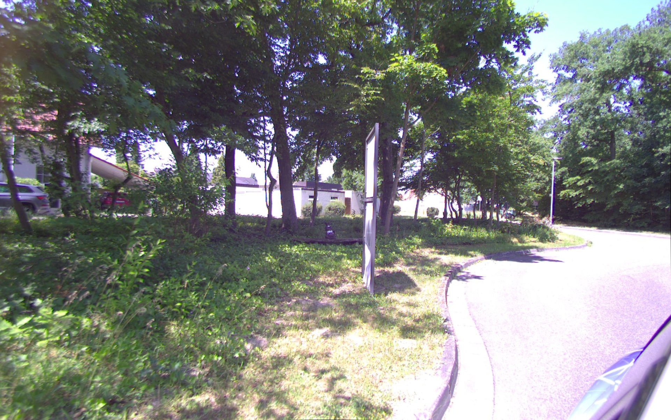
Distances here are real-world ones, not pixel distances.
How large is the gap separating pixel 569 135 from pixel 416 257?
102 ft

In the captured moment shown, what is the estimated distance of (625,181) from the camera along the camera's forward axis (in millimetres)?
29131

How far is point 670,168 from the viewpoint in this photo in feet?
83.2

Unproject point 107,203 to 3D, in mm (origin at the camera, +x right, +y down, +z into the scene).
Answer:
(-2944, -29, 4559)

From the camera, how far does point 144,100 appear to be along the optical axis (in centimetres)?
412

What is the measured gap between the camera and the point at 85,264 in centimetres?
357

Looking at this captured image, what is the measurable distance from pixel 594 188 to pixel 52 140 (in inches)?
1532

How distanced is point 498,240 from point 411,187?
492 inches

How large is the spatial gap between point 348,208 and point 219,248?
27.0 m

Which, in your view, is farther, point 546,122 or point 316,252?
point 546,122

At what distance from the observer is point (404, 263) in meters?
8.26

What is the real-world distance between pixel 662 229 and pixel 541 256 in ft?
83.1

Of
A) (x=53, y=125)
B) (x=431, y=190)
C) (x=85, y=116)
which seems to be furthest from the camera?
(x=431, y=190)

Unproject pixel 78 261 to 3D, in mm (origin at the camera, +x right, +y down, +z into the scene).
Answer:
(-2511, 531, 3443)

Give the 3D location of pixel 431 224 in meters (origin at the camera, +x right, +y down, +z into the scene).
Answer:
(4.94, 0.88, 17.08)

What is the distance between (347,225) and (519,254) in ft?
22.8

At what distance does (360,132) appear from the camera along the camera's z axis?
43.6 feet

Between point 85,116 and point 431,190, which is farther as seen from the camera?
point 431,190

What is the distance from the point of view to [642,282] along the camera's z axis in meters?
7.30

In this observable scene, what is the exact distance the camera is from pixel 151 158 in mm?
12623

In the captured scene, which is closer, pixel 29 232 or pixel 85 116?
pixel 85 116

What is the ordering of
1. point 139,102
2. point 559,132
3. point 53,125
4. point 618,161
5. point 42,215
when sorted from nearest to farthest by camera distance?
point 139,102
point 53,125
point 42,215
point 618,161
point 559,132

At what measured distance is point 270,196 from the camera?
1098 centimetres
